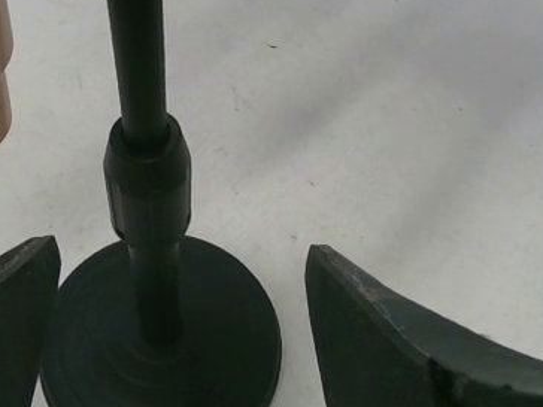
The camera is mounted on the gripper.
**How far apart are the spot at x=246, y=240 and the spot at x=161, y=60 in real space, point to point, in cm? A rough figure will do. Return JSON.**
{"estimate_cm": 19}

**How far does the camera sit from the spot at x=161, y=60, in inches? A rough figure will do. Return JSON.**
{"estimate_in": 5}

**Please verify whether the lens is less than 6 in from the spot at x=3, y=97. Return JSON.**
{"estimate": true}

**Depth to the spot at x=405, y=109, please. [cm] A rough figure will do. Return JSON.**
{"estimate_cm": 38}

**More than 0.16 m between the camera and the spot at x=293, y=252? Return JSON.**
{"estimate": true}

